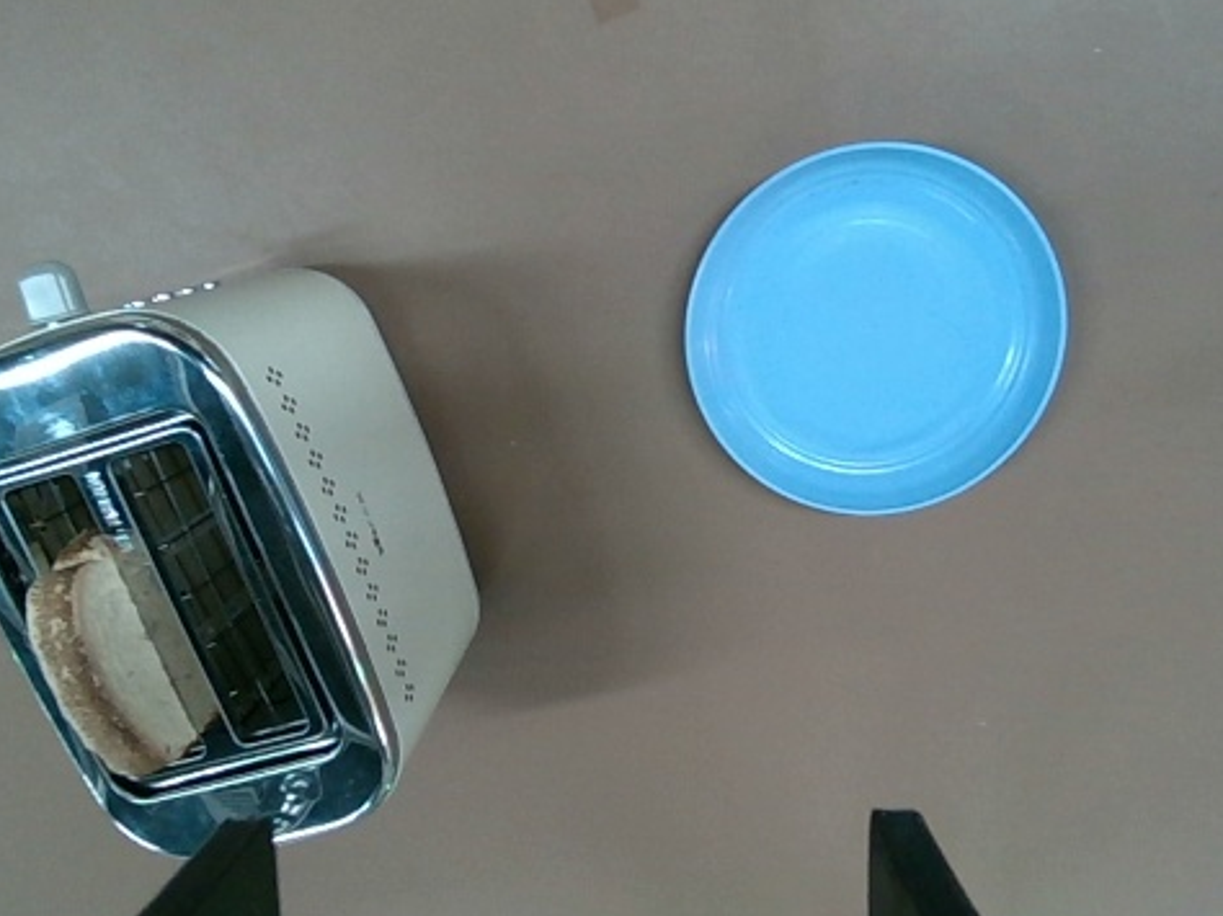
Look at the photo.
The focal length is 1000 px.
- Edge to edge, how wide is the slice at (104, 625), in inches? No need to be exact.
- 2 in
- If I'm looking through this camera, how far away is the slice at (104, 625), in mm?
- 402 mm
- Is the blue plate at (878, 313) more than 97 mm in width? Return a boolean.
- true
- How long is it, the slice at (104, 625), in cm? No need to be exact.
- 10 cm
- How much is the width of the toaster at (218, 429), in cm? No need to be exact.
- 21 cm
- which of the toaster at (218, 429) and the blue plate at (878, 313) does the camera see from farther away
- the blue plate
